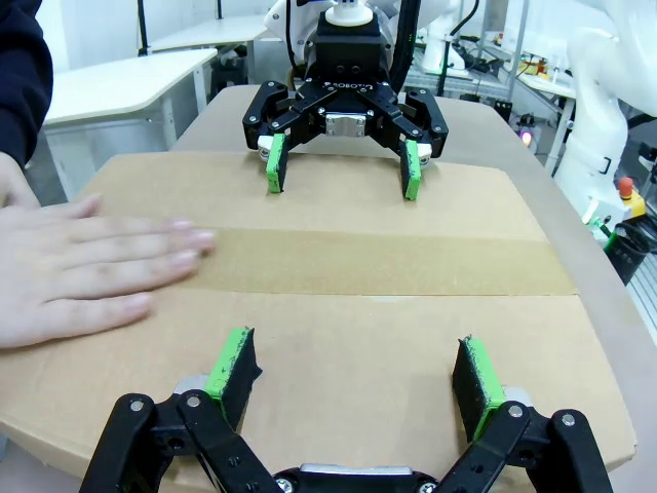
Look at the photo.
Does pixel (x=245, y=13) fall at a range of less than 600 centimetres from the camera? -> Yes
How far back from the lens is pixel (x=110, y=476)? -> From the lens, pixel (x=110, y=476) is about 6.0 centimetres away.
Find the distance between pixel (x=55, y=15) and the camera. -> Measured from the camera, pixel (x=55, y=15) is 100.7 centimetres away.
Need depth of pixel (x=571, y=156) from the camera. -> As far as I can tell, pixel (x=571, y=156) is 56.8 centimetres from the camera.
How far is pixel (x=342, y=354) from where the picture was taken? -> The distance from the camera to pixel (x=342, y=354) comes out to 15.4 centimetres.
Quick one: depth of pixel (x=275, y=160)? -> Pixel (x=275, y=160) appears at a camera distance of 24.0 centimetres.
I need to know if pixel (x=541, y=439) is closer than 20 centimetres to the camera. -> Yes
